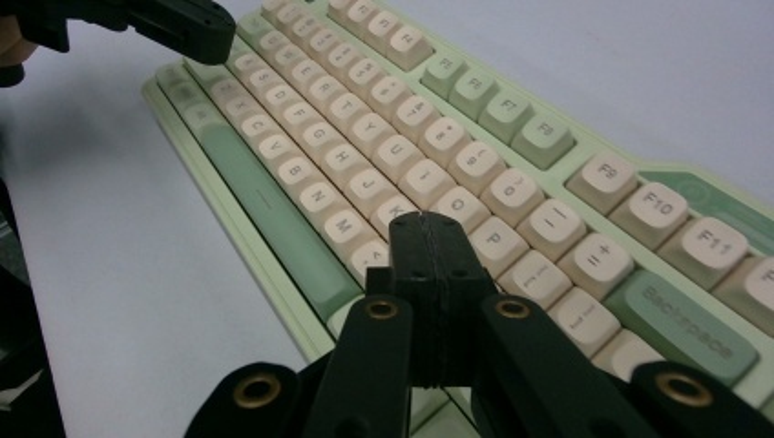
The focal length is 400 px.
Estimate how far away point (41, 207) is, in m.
0.23
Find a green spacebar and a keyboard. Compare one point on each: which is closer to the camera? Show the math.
Green spacebar: pixel (324, 280), depth ~ 14.6 cm
Keyboard: pixel (353, 126), depth ~ 18.3 cm
Comparison: 14.6 < 18.3
Answer: green spacebar
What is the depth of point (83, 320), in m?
0.18
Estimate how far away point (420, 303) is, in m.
0.07
